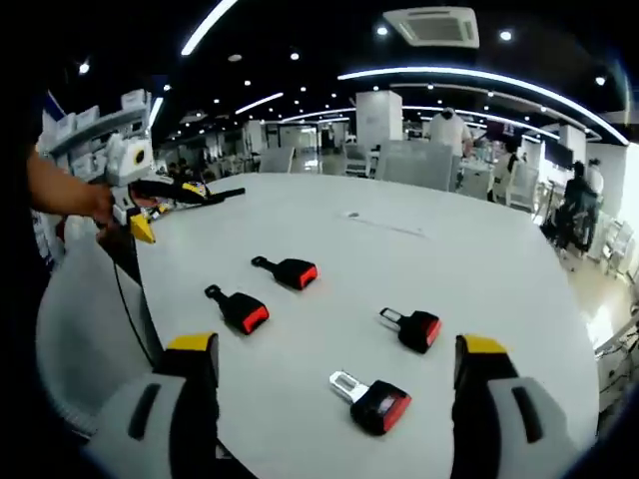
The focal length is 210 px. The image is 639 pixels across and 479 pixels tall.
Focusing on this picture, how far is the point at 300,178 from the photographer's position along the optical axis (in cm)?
133.2

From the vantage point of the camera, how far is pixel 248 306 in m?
0.28

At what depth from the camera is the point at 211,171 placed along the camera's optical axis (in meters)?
5.09

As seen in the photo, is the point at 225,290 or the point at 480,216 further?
the point at 480,216

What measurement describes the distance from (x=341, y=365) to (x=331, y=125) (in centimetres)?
691.3

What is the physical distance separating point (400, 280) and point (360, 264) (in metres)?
0.09

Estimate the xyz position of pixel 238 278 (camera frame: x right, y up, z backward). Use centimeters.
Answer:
(-17.9, -6.9, -39.1)

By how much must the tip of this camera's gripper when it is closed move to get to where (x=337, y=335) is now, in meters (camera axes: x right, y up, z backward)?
(0.010, -0.064, -0.145)

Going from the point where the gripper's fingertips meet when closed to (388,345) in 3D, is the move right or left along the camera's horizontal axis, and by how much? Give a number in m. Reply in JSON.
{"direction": "right", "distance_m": 0.078}

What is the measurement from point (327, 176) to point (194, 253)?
1047 millimetres

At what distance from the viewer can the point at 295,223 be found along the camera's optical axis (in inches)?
25.02

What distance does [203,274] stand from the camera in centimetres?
40.4

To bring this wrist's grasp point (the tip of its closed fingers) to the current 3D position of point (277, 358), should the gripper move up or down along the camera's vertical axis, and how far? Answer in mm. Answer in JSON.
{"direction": "down", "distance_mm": 86}

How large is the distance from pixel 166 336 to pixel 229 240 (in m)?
0.34

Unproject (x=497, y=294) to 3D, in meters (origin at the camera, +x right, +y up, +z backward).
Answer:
(0.328, -0.097, -0.298)

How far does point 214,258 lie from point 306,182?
33.72 inches

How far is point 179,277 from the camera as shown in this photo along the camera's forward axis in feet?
1.28

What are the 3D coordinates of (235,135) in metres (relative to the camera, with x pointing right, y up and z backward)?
(-2.964, 3.518, -5.636)

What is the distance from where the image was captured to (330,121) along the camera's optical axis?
19.528 feet

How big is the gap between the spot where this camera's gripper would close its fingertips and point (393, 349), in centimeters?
16.2

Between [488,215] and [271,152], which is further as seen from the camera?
[271,152]

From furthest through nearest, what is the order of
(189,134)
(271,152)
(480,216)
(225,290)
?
(189,134)
(271,152)
(480,216)
(225,290)

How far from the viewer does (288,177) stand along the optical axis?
141.1cm

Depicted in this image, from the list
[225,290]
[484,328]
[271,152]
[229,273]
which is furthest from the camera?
[271,152]

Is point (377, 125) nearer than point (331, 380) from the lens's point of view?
No

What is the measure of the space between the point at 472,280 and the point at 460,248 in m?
0.14

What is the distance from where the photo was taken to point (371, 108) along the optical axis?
4.43m
